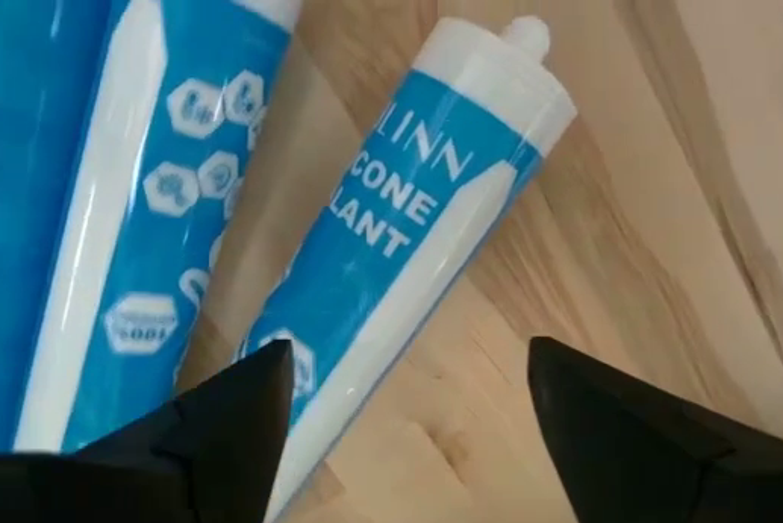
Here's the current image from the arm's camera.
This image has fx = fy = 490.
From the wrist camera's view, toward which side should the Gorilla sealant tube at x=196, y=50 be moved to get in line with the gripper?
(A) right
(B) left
A
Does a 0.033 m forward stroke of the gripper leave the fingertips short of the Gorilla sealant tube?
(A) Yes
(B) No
A
